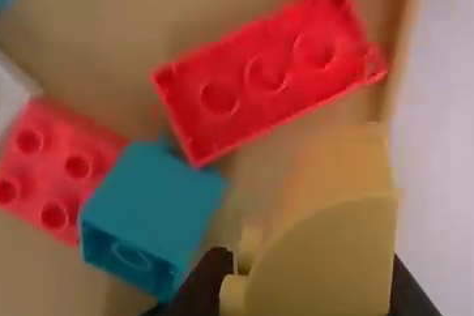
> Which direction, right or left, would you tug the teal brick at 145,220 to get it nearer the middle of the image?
right
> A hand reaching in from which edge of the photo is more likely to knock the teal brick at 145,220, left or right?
left
